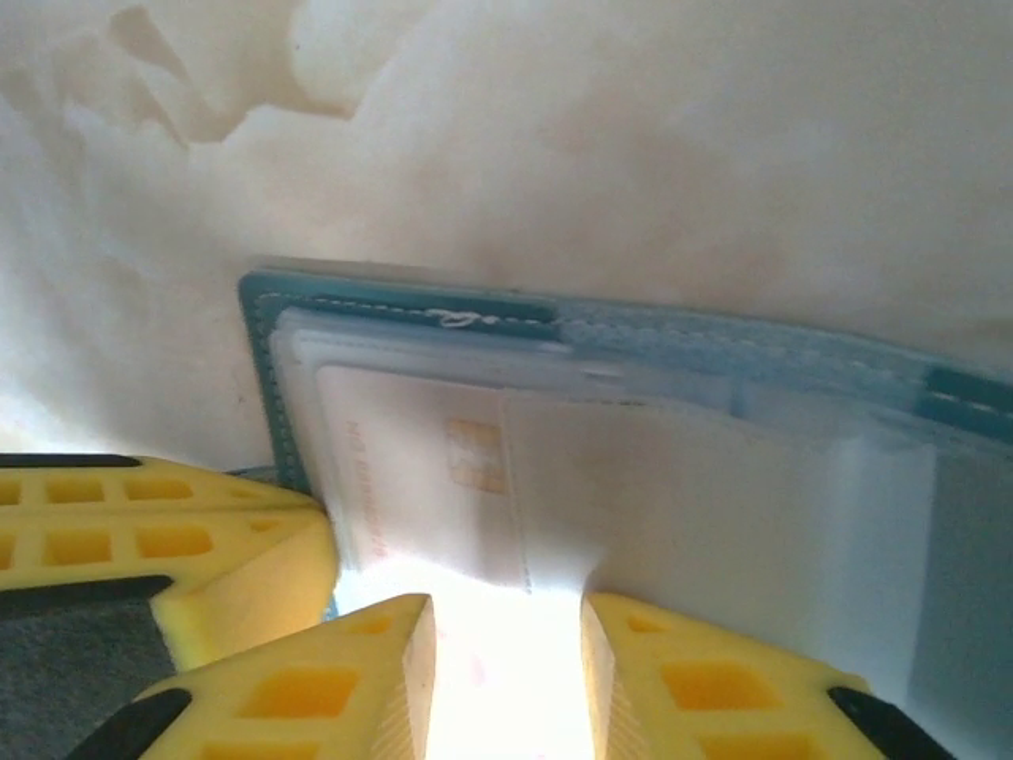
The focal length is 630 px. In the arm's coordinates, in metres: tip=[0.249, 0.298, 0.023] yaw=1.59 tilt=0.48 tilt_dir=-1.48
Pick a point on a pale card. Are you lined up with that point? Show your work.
Pale card: at (429, 477)
Going straight down, the gripper lands at: (534, 585)
Error right in the picture ≈ -0.019 m
Error up in the picture ≈ 0.015 m
Picture right, in the arm's axes = (cos(yaw), sin(yaw)) = (cos(1.59), sin(1.59)) = (-0.019, 1.000)
Picture up, in the arm's axes = (-sin(yaw), cos(yaw)) = (-1.000, -0.019)
Move = error right × picture right + error up × picture up = -0.019 × (-0.019, 1.000) + 0.015 × (-1.000, -0.019) = (-0.015, -0.019) m
New position = tip + move = (0.249, 0.298) + (-0.015, -0.019) = (0.234, 0.279) m
Length of the move = √((-0.015)² + (-0.019)²) = 0.024 m
Lined up (within 0.02 m)? 0.024 ≥ 0.02, so no
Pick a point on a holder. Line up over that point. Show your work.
Holder: at (398, 309)
Going straight down, the gripper lands at: (534, 585)
Error right in the picture ≈ -0.024 m
Error up in the picture ≈ 0.041 m
Picture right, in the arm's axes = (cos(yaw), sin(yaw)) = (cos(1.59), sin(1.59)) = (-0.019, 1.000)
Picture up, in the arm's axes = (-sin(yaw), cos(yaw)) = (-1.000, -0.019)
Move = error right × picture right + error up × picture up = -0.024 × (-0.019, 1.000) + 0.041 × (-1.000, -0.019) = (-0.041, -0.025) m
New position = tip + move = (0.249, 0.298) + (-0.041, -0.025) = (0.208, 0.273) m
Length of the move = √((-0.041)² + (-0.025)²) = 0.048 m
Lined up before the move (within 0.02 m)? 0.048 ≥ 0.02, so no
